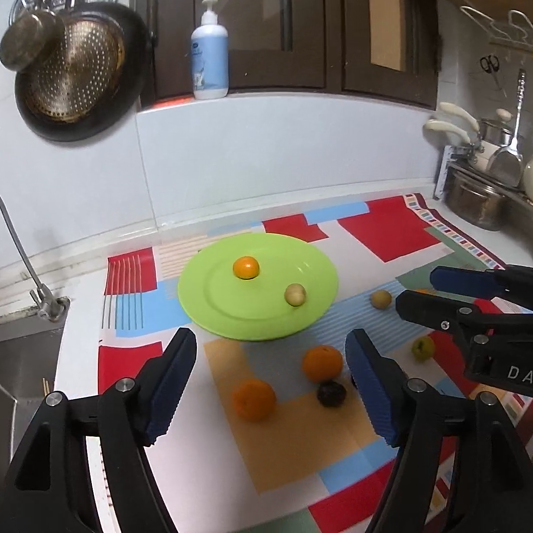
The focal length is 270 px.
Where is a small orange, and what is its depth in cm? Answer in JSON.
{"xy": [255, 397], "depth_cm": 21.1}
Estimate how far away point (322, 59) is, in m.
0.417
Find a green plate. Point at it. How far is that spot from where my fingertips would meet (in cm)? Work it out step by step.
Where the fingertips would meet: pixel (270, 333), depth ≈ 13.1 cm
Green plate: pixel (231, 307), depth ≈ 33.7 cm
Ahead = object depth − fingertip depth = 33.7 − 13.1 = 20.6 cm
Right of the fingertips ≈ -5.0 cm
Down from the fingertips ≈ 2.1 cm
Distance = √(ahead² + right² + down²) = √(20.6² + (-5.0)² + 2.1²) = 21.3 cm
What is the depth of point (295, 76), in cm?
42.7
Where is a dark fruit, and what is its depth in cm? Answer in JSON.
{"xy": [330, 393], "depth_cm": 22.2}
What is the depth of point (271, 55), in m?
0.387
